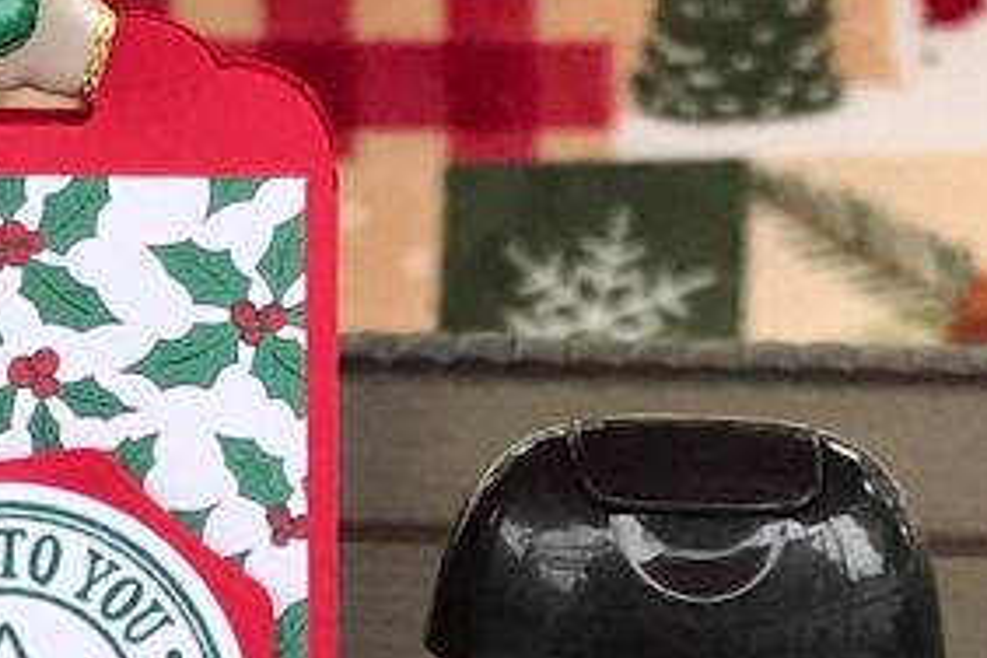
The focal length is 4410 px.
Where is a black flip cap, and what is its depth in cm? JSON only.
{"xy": [687, 561], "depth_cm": 39.3}
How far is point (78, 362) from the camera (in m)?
0.40
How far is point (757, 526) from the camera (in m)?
0.40
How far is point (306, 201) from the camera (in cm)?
40.1
